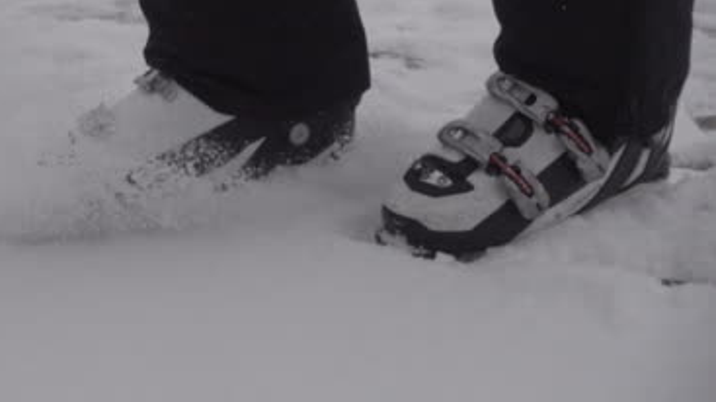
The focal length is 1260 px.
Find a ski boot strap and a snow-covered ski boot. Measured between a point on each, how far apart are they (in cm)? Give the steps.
Ski boot strap: pixel (553, 123), depth ≈ 113.8 cm
Snow-covered ski boot: pixel (510, 174), depth ≈ 112.6 cm
Difference in the image plane ≈ 6.1 cm
Depth difference = 113.8 − 112.6 = 1.2 cm
Distance = √(difference in the image plane² + depth difference²) = √(6.1² + 1.2²) = 6.2 cm
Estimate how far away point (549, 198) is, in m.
1.130
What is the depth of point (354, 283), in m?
1.061
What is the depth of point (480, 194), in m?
1.123
